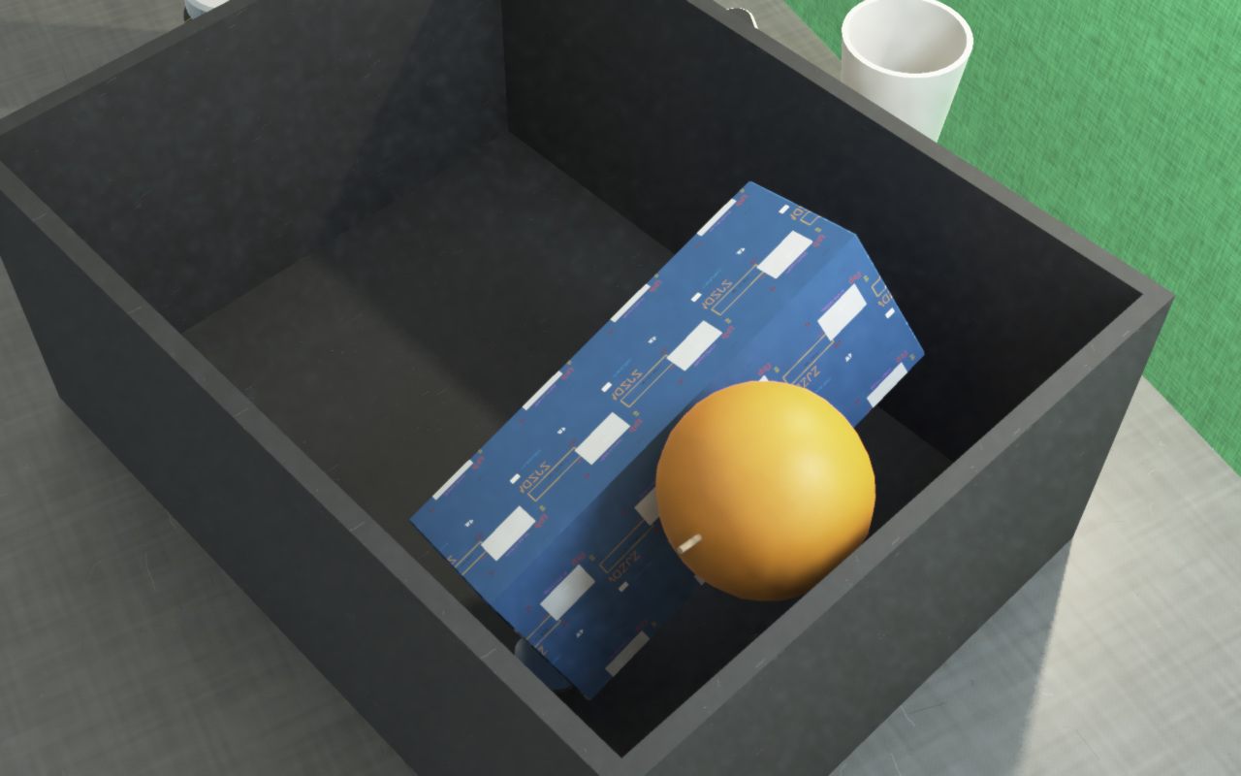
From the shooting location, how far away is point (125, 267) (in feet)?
2.507

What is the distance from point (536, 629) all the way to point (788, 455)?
0.418ft

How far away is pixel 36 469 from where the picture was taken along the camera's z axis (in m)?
0.769

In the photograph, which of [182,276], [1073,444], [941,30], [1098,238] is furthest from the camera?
[1098,238]

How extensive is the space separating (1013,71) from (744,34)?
619 mm

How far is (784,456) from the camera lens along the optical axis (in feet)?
1.792

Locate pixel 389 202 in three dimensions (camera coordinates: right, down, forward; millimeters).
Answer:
(-127, -102, 879)

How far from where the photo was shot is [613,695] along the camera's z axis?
69.4 centimetres

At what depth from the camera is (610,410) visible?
0.620 metres

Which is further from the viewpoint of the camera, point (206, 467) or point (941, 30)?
point (941, 30)

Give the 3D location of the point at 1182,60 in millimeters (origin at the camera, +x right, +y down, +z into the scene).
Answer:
(386, -225, 1096)

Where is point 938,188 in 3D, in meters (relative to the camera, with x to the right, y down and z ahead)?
(0.134, -0.084, 0.674)

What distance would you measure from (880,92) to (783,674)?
0.389m

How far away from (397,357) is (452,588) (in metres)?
0.142

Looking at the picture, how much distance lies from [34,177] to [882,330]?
370 millimetres

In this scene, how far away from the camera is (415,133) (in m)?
0.861

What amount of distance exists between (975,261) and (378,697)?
31.0 cm

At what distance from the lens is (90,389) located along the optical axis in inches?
28.79

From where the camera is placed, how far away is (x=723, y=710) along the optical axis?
0.511 meters

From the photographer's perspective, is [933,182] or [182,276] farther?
[182,276]

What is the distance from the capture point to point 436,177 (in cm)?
89.4

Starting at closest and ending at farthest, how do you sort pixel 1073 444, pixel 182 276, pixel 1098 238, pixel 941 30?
pixel 1073 444 < pixel 182 276 < pixel 941 30 < pixel 1098 238
